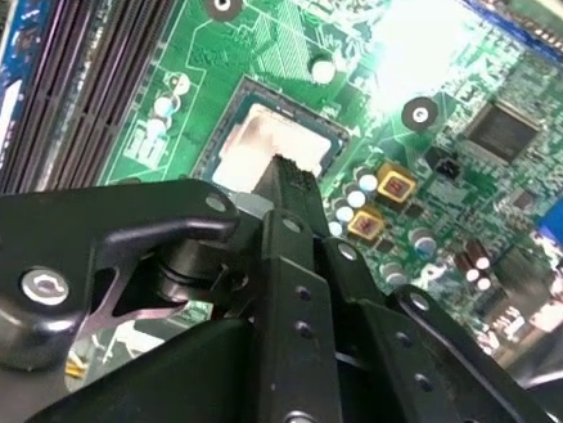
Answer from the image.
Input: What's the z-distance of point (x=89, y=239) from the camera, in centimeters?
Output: approx. 8.2cm
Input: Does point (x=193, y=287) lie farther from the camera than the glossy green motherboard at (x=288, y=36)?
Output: nope
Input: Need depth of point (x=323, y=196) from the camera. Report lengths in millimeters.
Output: approx. 192mm
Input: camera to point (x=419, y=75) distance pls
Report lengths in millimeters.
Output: approx. 171mm
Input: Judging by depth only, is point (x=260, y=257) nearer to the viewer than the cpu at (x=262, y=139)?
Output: yep
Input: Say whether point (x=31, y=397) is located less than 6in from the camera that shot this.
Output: yep
